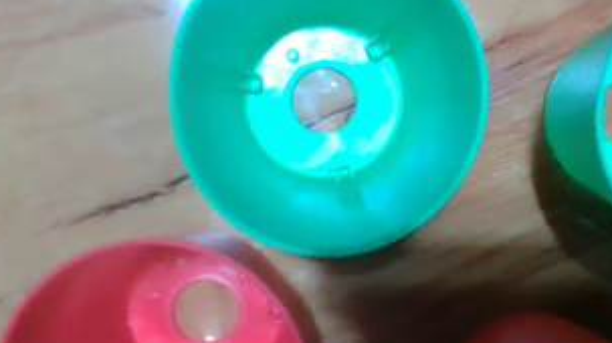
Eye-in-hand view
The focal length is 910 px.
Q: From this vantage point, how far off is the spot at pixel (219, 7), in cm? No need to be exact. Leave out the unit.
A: 23
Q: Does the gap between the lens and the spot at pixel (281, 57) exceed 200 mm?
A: Yes.
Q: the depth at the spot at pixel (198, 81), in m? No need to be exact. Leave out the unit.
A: 0.24
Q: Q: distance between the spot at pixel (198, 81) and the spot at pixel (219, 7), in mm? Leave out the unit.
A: 22
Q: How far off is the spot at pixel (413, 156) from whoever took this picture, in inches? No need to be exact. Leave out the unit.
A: 11
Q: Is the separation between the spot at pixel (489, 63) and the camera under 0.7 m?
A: Yes.
